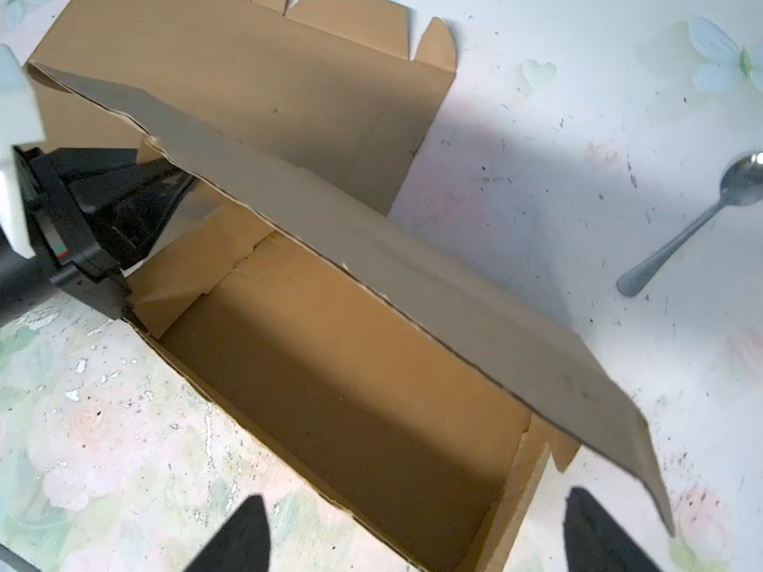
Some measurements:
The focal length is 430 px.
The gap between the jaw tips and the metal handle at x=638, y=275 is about 33.5 centimeters.
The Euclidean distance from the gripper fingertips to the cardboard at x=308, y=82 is 44.1 centimeters.
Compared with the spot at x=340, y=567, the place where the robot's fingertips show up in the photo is higher.
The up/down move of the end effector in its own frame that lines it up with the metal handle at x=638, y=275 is 8.1 centimeters down.
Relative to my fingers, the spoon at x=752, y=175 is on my right.
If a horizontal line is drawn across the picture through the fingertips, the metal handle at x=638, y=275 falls above it.
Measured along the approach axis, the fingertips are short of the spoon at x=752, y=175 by 28.9 centimeters.
